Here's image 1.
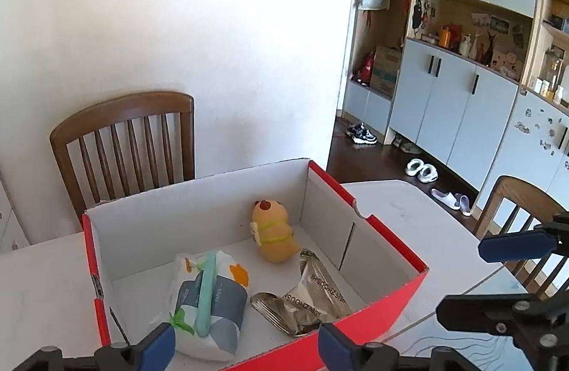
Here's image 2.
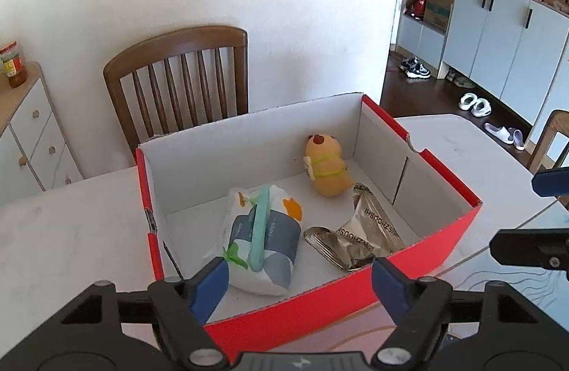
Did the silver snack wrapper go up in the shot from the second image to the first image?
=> No.
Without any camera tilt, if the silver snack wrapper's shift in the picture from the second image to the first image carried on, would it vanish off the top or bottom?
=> Bottom.
